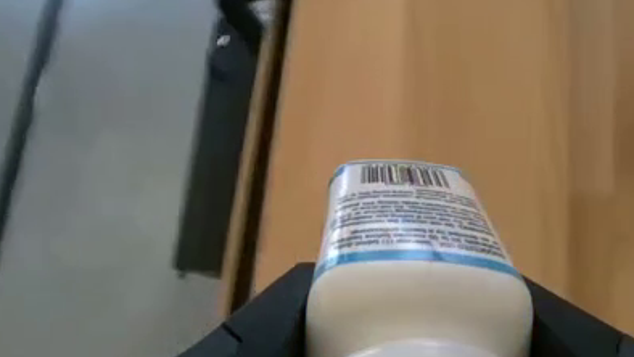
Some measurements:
pixel (321, 208) range from camera ... 36 cm.
estimated depth of the white bottle at (411, 311) ... 8 cm.
estimated 3D distance, the white bottle at (411, 311) to pixel (321, 208) ... 28 cm.
pixel (578, 295) distance from pixel (103, 18) ... 167 cm.
pixel (60, 232) z distance from camera ... 147 cm.
